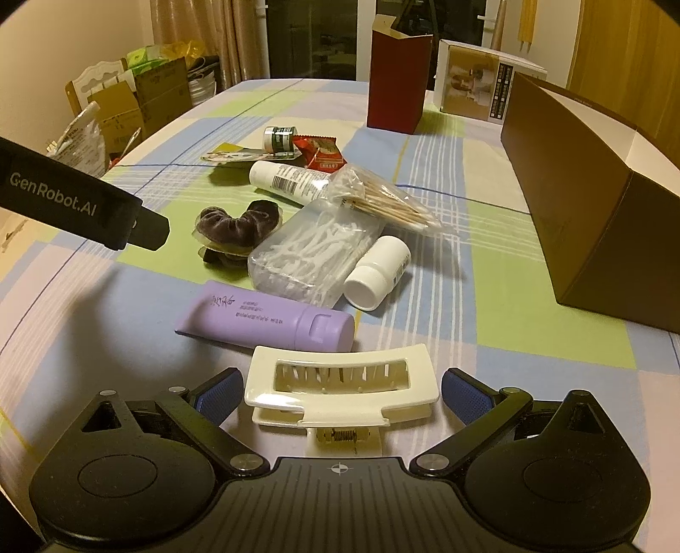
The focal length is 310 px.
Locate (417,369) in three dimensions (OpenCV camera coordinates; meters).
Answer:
(0.032, 0.031, 0.125)

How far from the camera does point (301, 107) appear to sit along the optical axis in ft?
1.540

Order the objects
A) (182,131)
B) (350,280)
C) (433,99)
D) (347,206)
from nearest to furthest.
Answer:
1. (350,280)
2. (347,206)
3. (182,131)
4. (433,99)

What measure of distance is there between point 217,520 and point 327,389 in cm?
9.2

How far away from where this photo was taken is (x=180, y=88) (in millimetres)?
1021

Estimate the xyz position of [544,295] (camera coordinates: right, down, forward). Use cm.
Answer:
(15.6, 0.1, 20.7)

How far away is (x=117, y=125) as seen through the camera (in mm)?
842

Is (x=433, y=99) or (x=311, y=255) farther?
(x=433, y=99)

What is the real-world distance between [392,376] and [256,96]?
0.614 m

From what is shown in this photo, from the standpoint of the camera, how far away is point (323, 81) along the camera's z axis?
597 mm

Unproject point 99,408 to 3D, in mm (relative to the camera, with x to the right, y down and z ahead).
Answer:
(-68, 33, 67)

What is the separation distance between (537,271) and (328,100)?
1.520 feet

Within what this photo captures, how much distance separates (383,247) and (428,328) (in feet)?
0.188

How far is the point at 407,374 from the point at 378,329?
60 millimetres

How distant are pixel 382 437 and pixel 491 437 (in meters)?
0.088

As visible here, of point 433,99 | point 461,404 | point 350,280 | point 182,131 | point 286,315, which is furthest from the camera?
point 433,99

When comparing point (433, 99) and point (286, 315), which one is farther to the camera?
point (433, 99)

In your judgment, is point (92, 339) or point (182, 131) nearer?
point (92, 339)

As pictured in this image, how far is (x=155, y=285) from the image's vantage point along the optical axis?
212 millimetres

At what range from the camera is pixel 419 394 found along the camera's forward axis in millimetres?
118

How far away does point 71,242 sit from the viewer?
25.3 centimetres

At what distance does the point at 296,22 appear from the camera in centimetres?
137.1

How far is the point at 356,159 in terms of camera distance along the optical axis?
0.336 metres
